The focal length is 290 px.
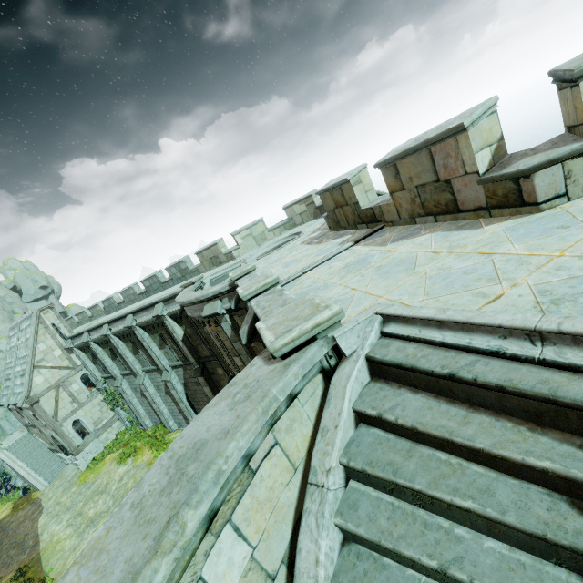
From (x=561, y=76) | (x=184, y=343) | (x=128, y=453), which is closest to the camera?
(x=561, y=76)

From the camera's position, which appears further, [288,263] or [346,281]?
[288,263]

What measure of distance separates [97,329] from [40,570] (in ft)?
46.9

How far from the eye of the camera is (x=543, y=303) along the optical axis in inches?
91.1

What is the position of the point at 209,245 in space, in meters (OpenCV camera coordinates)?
(-5.13, -2.90, 18.36)

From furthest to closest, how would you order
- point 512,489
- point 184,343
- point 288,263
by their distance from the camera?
point 184,343 > point 288,263 > point 512,489

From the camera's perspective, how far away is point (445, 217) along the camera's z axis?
5270 mm

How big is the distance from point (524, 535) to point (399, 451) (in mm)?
901

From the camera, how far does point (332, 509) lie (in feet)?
8.55

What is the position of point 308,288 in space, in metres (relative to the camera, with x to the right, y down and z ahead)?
(0.32, -0.06, 5.62)

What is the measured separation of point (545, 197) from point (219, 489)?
493 centimetres

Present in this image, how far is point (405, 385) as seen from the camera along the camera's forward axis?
2.87 meters

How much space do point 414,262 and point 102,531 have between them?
443cm

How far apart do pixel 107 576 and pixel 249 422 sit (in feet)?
4.01

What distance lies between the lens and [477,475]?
212 centimetres

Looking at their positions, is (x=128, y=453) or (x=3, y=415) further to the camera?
(x=3, y=415)

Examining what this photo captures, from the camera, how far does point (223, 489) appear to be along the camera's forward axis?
229cm

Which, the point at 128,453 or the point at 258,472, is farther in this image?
the point at 128,453

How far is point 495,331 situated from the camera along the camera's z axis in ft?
7.41

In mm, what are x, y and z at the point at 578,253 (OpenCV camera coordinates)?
(2638, -347, 2676)

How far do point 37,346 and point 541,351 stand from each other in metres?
32.0

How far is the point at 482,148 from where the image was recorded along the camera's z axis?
4207 mm

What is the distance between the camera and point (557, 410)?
6.04 feet
